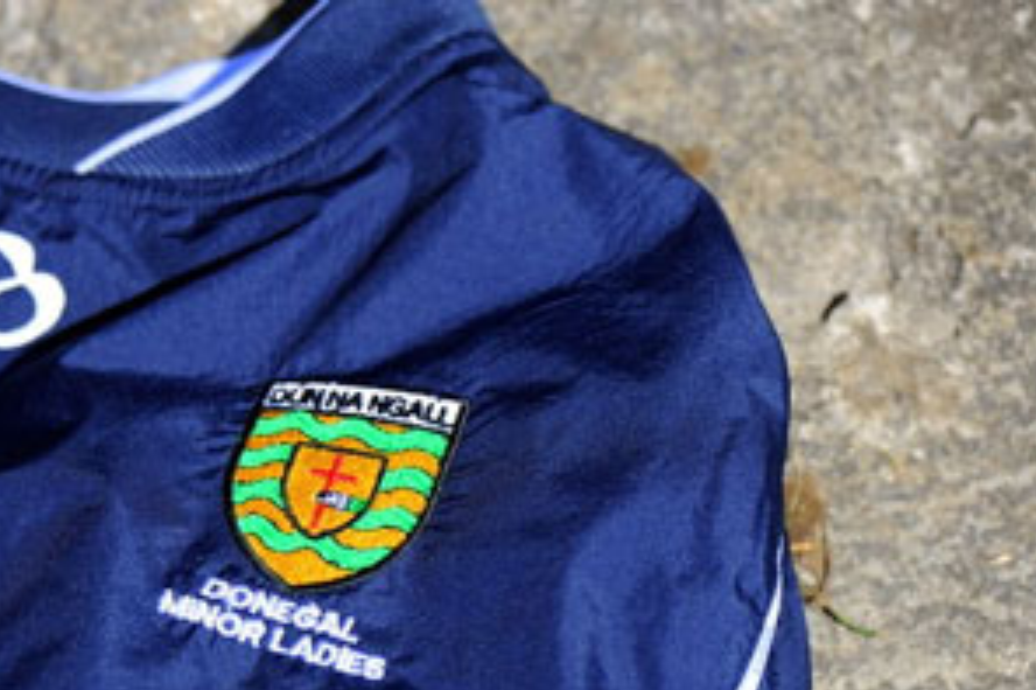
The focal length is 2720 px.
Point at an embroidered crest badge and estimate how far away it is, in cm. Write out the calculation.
Position in the image: (337, 478)
Edges: (243, 544), (449, 397)
Span in the image = √((449 − 243)² + (544 − 397)²) = 253 px
Actual span ≈ 8.0 cm
Distance = focal length × actual span / span in the image = 2720 × 8.0 / 253 = 86.0 cm
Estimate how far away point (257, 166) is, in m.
0.911
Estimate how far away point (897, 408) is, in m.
1.005
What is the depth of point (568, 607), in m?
0.828
